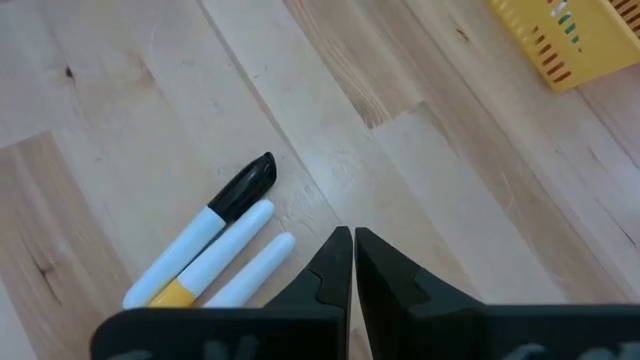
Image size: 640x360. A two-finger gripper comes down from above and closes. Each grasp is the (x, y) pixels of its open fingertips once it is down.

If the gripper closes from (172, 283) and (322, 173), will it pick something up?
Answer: No

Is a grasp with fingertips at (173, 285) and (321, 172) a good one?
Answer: No

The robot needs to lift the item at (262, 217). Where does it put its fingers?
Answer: [[179, 202], [289, 292]]

